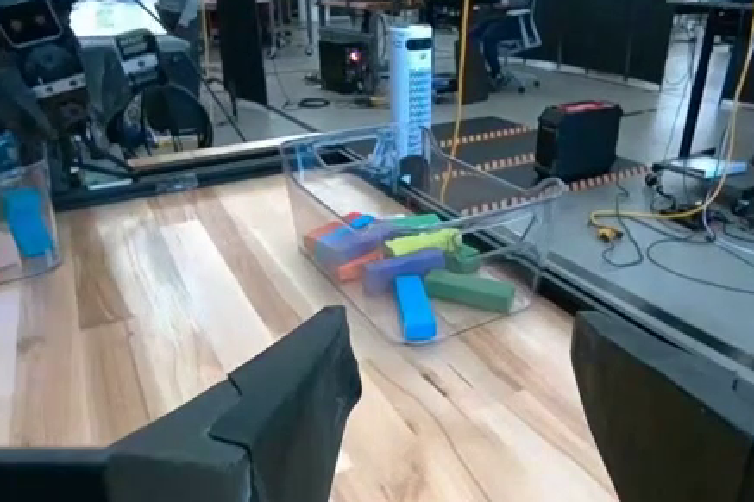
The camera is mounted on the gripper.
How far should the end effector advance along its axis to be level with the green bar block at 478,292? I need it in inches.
Approximately 13.3 in.
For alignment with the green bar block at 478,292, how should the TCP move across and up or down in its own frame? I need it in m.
0.043 m to the right; 0.160 m down.
